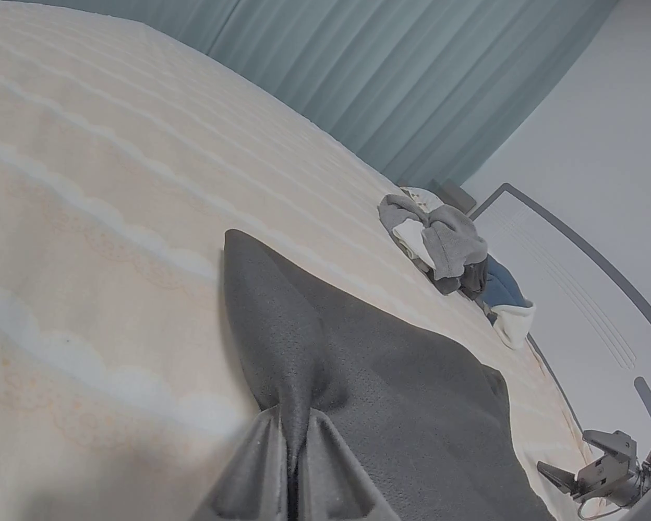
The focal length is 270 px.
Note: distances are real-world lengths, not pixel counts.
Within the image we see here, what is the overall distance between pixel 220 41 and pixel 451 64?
4.057 ft

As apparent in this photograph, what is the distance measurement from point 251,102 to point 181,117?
1.309ft

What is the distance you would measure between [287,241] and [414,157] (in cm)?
163.8

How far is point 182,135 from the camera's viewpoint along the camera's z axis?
0.769 feet

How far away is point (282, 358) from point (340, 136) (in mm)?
1565

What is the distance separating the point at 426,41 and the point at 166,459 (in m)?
1.786

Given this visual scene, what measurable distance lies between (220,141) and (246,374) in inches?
10.73

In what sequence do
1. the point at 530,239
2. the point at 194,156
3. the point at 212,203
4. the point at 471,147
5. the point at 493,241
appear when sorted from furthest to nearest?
the point at 471,147 → the point at 493,241 → the point at 530,239 → the point at 194,156 → the point at 212,203

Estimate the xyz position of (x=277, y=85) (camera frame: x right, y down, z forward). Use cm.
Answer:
(-22.8, -92.2, 126.7)

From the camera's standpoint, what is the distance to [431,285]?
0.443 meters

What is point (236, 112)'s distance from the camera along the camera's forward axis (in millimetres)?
428

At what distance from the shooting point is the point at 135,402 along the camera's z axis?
7.1 centimetres

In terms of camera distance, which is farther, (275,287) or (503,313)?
(503,313)

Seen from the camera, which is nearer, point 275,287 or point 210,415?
point 210,415

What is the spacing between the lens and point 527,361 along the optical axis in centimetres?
65.9

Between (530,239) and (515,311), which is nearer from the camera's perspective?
(515,311)

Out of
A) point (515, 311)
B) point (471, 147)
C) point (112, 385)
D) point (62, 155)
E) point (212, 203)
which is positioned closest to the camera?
point (112, 385)

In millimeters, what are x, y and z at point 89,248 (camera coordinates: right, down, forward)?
(-107, -7, 96)

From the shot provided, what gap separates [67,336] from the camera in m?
0.068

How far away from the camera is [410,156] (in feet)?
5.265

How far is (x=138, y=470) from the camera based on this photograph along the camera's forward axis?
0.186 ft

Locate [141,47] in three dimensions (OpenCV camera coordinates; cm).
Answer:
(-38.8, -48.4, 42.3)

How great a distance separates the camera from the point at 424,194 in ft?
4.309
